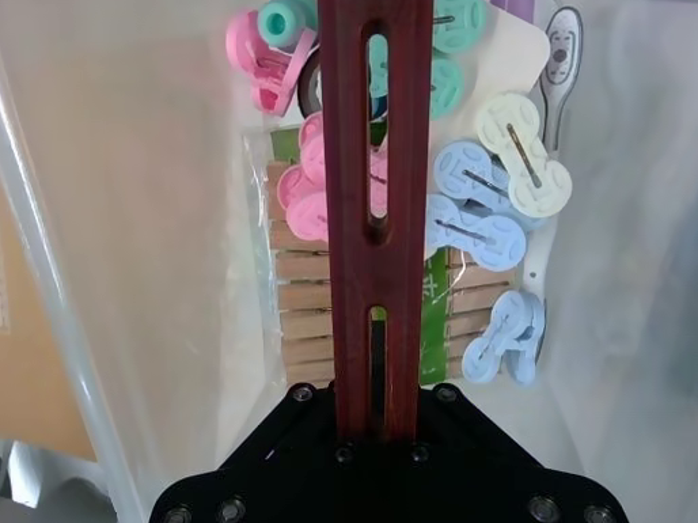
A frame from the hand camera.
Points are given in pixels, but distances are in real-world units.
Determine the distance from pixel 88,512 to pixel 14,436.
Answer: 118 mm
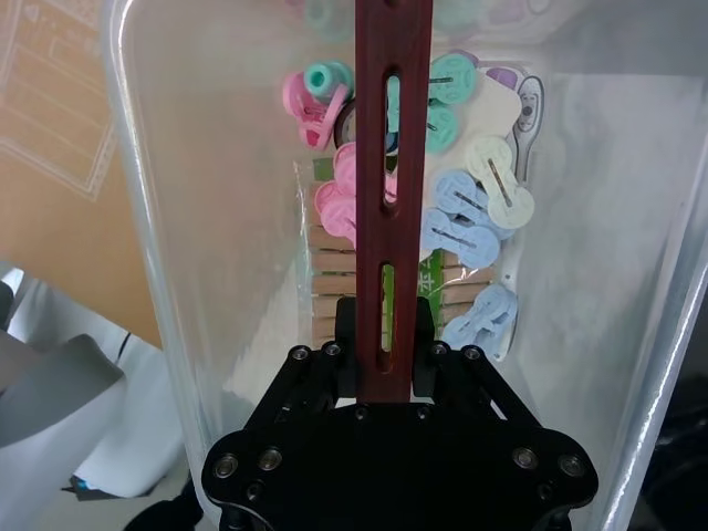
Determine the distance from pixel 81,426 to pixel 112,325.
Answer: 191 mm
